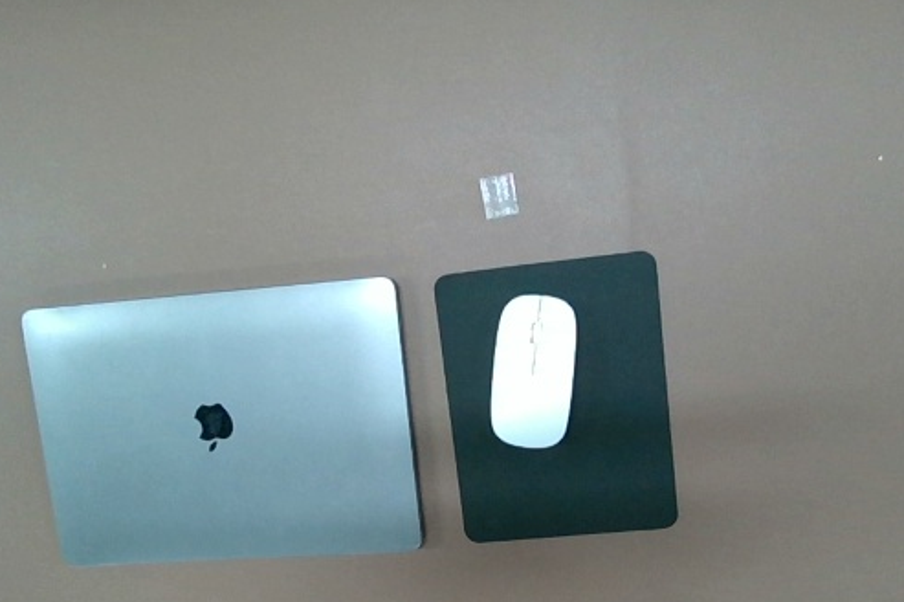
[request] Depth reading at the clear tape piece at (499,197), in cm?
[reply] 51.5 centimeters.
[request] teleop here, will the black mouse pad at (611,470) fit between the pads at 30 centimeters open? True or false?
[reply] True.
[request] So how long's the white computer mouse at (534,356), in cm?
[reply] 10.9 centimeters.
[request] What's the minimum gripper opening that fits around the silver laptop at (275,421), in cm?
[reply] 20.8 centimeters.
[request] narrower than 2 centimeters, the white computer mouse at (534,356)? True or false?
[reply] False.
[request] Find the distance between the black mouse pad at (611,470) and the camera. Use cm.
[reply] 53.3 centimeters.
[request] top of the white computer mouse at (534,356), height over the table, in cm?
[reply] 2.2 centimeters.
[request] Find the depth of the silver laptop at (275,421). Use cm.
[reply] 54.6 centimeters.
